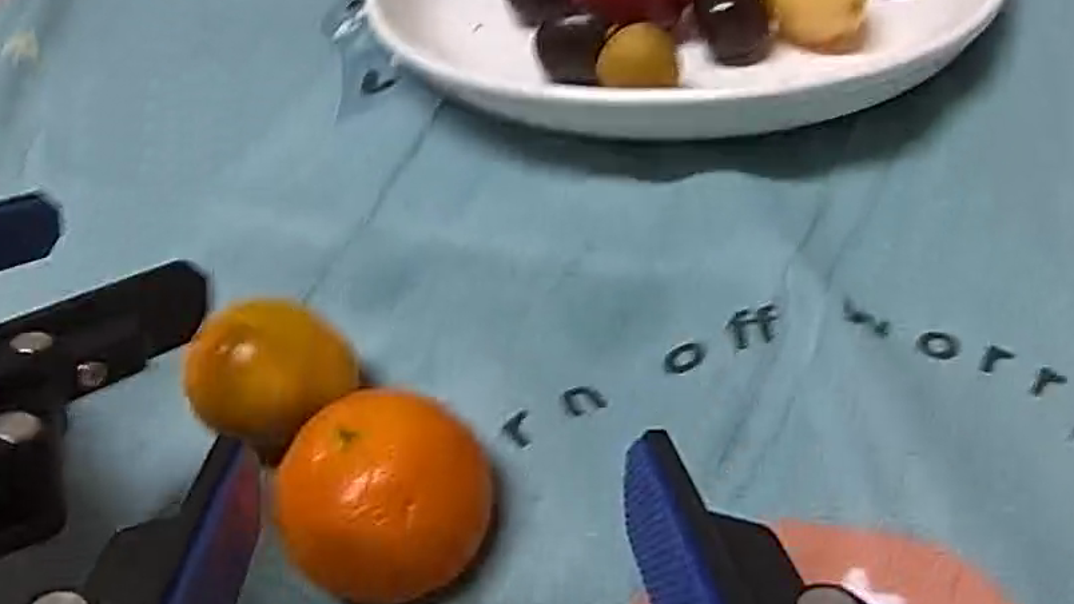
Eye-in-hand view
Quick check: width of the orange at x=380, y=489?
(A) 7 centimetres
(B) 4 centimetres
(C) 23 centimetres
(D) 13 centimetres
B
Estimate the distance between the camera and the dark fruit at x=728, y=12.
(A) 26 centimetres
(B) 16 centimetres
A
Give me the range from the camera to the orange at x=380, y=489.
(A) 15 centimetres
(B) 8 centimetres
A
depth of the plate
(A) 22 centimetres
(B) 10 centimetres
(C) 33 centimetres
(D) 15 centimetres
C
